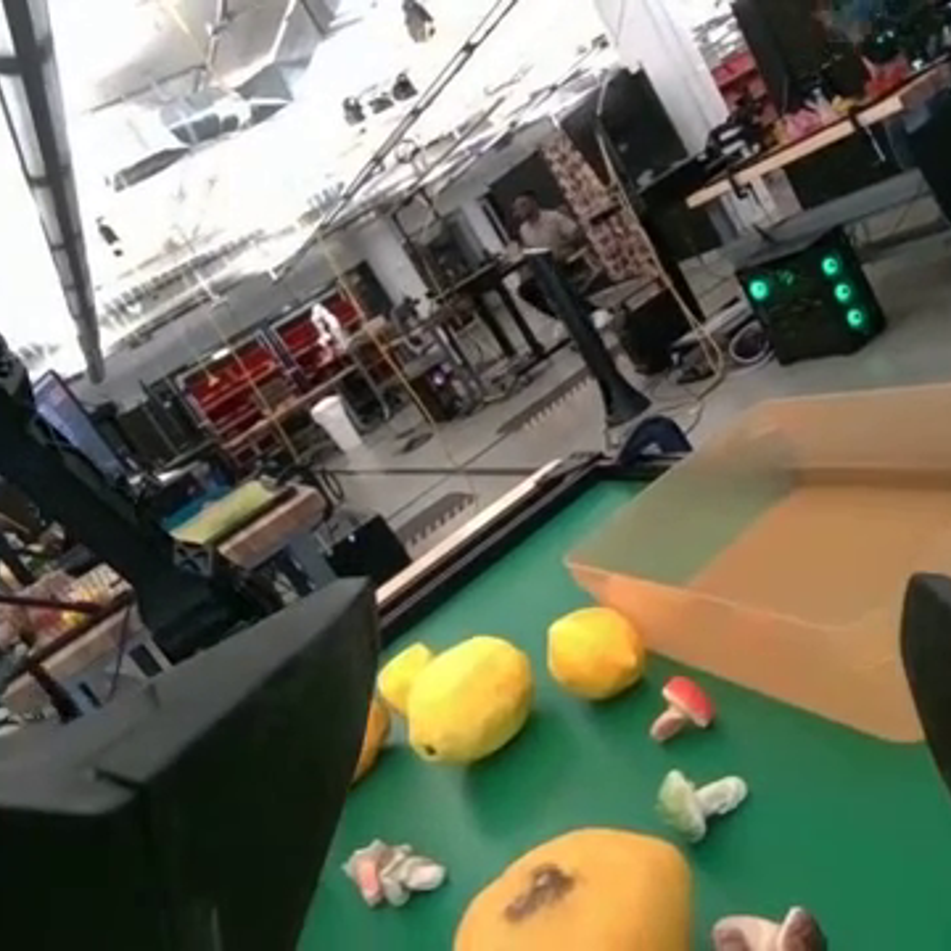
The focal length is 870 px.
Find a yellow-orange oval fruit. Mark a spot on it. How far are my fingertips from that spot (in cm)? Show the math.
Where the fingertips would meet: at (640, 618), depth ≈ 10.9 cm
Yellow-orange oval fruit: at (595, 894), depth ≈ 27.9 cm
Ahead = object depth - fingertip depth = 27.9 - 10.9 = 17.0 cm
Right of the fingertips ≈ 0.2 cm
Down from the fingertips ≈ 11.8 cm
Straight-line distance = √(ahead² + right² + down²) = √(17.0² + 0.2² + 11.8²) = 20.7 cm
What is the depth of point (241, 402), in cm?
500.9
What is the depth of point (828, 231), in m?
3.349
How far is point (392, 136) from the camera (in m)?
4.953
